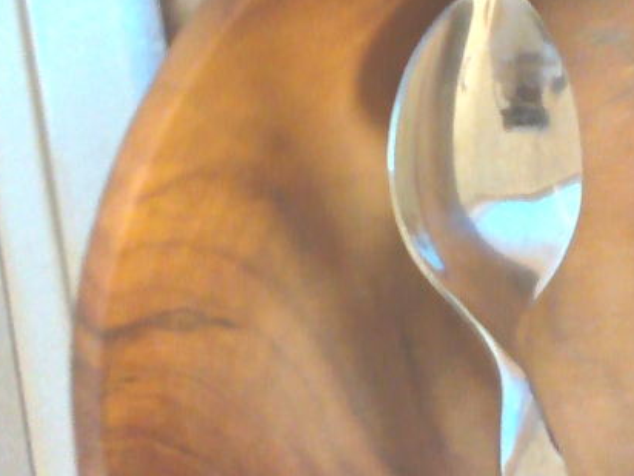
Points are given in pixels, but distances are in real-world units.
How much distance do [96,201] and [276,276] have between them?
0.047 m

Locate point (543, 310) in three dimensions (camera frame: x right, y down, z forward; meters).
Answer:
(0.043, 0.014, 0.175)

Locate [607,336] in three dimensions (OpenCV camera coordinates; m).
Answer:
(0.054, 0.018, 0.173)

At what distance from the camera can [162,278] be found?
149mm

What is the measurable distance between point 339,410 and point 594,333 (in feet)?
0.163

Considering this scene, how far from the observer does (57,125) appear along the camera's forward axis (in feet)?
0.631

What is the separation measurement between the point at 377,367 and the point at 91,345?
0.057 m

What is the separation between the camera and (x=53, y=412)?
0.633 ft

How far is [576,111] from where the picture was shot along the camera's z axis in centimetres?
16.9

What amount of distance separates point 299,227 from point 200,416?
0.037m

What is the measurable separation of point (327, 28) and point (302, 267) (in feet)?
0.145

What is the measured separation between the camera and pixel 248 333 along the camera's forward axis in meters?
0.164

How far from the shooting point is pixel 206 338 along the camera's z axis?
0.519 ft

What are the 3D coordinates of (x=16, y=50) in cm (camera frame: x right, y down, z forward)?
(-6.1, -3.8, 19.4)

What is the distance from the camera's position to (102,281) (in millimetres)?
141

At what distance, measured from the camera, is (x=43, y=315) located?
19.3 centimetres

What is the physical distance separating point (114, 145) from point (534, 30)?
86mm

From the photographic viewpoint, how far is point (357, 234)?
17.1 centimetres
